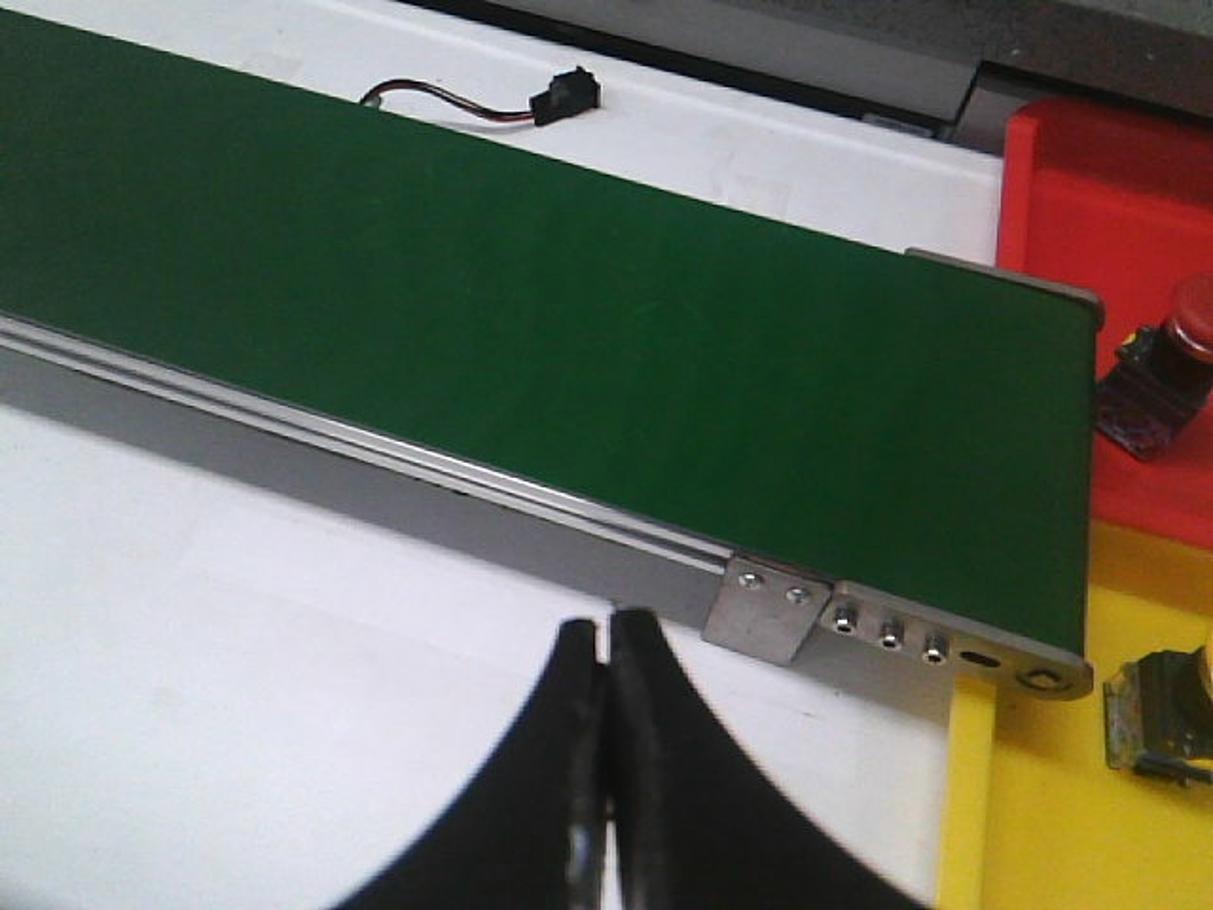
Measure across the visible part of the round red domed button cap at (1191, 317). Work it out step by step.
True span ≈ 3.0 cm
Opposite edges: (1191, 277), (1191, 355)
Span in the image = 355 − 277 = 78 px
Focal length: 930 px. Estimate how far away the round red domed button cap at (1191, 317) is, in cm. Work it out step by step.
Depth = focal length × true span / span in the image = 930 × 3.0 / 78 = 35.8 cm
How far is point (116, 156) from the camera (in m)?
0.377
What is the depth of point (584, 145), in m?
0.502
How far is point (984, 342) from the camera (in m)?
0.348
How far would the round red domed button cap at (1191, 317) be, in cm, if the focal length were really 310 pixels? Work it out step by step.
Depth = focal length × true span / span in the image = 310 × 3.0 / 78 = 11.9 cm
